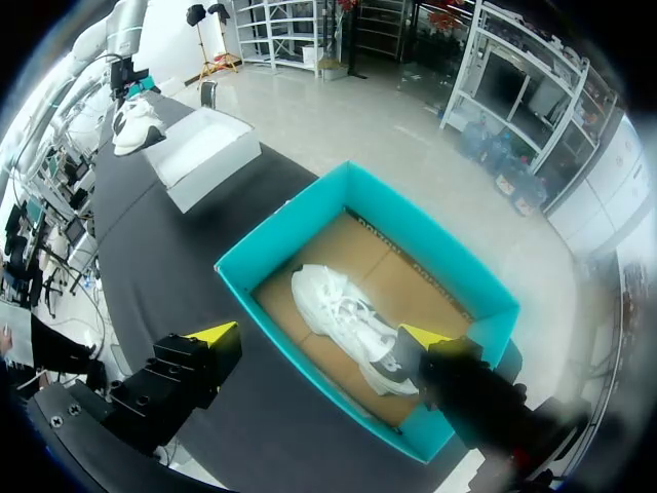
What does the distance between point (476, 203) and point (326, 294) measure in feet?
6.030

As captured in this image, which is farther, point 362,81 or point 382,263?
point 362,81

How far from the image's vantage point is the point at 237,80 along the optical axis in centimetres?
277.3

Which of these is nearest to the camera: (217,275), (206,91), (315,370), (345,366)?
(315,370)

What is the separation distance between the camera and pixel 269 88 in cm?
244.3

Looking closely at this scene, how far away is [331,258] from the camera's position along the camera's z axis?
442 millimetres

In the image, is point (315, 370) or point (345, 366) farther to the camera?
point (345, 366)

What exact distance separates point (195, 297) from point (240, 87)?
3.588m

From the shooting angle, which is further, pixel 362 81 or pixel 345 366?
pixel 362 81

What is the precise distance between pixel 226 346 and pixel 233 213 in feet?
1.529

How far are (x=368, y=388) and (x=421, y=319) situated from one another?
0.168 m

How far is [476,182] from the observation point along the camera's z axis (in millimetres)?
1610

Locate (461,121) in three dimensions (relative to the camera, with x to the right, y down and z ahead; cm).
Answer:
(157.4, -143.1, 174.1)

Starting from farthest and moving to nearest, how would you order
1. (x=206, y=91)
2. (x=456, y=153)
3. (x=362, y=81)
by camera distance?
(x=362, y=81)
(x=456, y=153)
(x=206, y=91)

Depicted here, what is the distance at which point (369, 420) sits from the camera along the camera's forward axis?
0.752ft

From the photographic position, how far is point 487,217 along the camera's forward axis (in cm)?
143.9

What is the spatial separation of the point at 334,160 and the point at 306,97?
135.2 centimetres

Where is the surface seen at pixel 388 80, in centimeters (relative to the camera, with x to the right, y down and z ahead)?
(108.5, -271.9, 259.2)

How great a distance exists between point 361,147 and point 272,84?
2067 millimetres

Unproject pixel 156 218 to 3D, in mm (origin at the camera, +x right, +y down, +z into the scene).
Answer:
(-488, -92, 503)

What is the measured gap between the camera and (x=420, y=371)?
0.090m

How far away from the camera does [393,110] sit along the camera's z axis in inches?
82.86

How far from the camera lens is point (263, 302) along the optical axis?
1.314 feet
